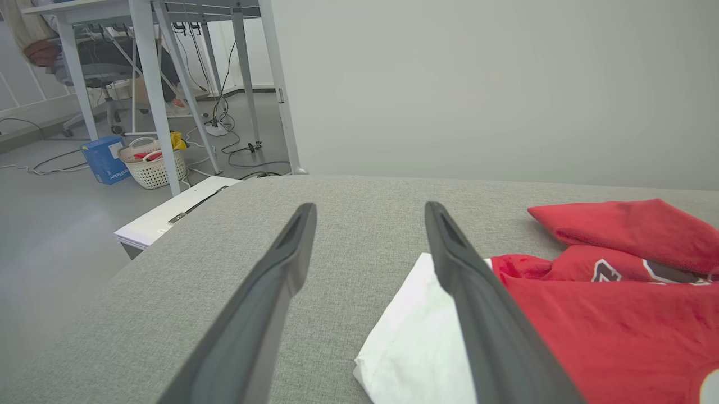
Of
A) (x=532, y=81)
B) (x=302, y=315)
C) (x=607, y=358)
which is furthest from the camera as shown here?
(x=532, y=81)

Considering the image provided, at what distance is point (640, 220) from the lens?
0.228 m

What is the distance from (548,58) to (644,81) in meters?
0.178

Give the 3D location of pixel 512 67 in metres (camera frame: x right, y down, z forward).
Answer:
(0.295, -0.241, 0.521)

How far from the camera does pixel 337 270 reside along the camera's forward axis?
10.53 inches

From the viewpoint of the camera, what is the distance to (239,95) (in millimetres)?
2985

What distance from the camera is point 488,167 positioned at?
63.2 cm

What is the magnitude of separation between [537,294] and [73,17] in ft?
5.875

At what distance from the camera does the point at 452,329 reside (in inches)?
8.19

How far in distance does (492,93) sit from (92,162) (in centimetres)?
172.4

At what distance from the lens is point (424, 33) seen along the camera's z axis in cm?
52.8

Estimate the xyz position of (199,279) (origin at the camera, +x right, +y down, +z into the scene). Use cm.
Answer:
(-16.4, 8.9, 27.6)

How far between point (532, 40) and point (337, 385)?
24.06 inches

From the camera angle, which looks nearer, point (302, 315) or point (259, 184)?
point (302, 315)

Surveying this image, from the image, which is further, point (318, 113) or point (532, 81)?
point (318, 113)

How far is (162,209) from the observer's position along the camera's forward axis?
0.768 metres

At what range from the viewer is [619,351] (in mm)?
170

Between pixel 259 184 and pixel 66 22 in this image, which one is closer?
pixel 259 184

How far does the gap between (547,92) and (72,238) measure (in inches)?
62.46

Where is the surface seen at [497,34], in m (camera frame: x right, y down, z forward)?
(0.255, -0.293, 0.500)

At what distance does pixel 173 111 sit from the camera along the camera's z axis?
2.378 metres

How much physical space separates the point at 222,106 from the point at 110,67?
2.535 ft

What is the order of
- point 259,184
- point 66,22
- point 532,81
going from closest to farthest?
1. point 259,184
2. point 532,81
3. point 66,22
